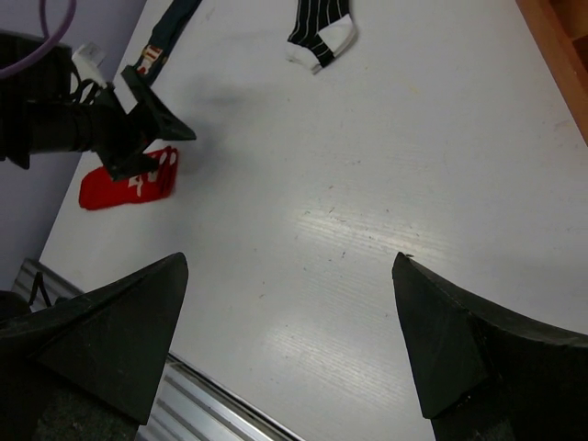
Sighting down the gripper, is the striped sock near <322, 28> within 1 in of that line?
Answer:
no
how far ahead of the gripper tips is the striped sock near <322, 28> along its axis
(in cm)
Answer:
about 41.0 cm
